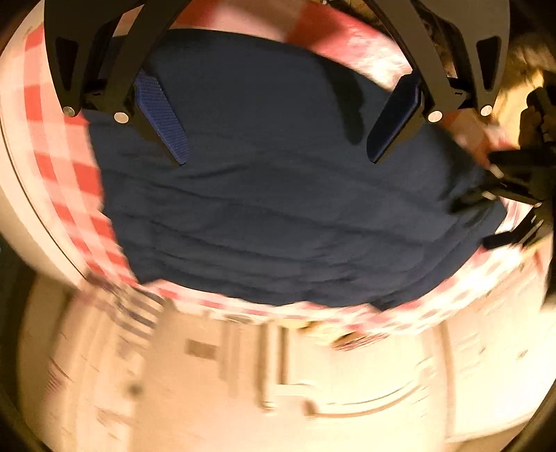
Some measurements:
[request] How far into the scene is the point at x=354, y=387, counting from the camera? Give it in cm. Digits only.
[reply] 100.7
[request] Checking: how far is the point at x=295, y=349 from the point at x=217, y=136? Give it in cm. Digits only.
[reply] 126.5
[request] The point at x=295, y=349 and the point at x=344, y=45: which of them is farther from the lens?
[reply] point at x=295, y=349
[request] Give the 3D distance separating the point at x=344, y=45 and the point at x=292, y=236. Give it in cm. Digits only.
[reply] 15.6
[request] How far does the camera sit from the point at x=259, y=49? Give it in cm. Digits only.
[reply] 10.2
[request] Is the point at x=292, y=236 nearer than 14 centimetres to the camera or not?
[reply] No.
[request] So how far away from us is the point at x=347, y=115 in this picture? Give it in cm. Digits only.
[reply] 13.2
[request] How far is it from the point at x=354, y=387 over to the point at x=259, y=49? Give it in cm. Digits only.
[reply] 157.0
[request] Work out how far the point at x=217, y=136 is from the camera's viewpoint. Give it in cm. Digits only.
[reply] 15.0
